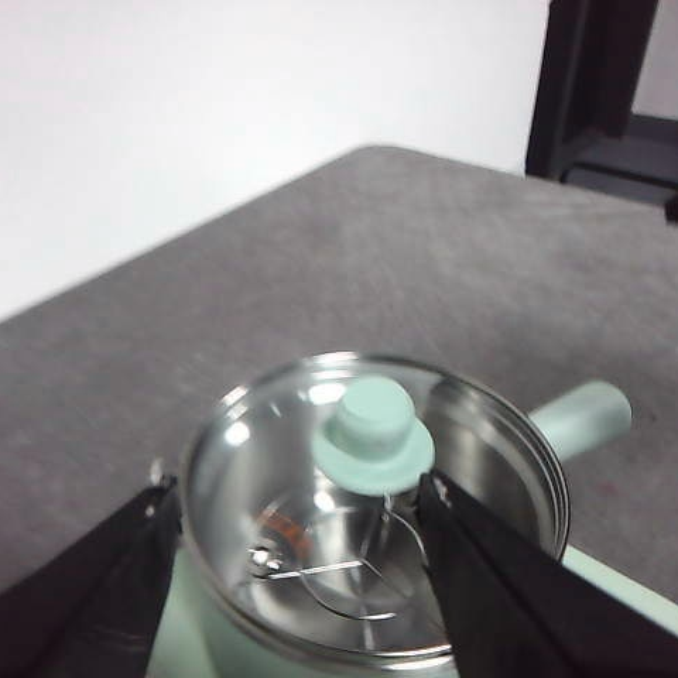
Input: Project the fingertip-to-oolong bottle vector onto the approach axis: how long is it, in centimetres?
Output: The camera can't see the oolong bottle from here.
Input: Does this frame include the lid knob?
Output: yep
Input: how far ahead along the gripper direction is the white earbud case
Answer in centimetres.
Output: I'd need a view that shows the white earbud case, and this one doesn't.
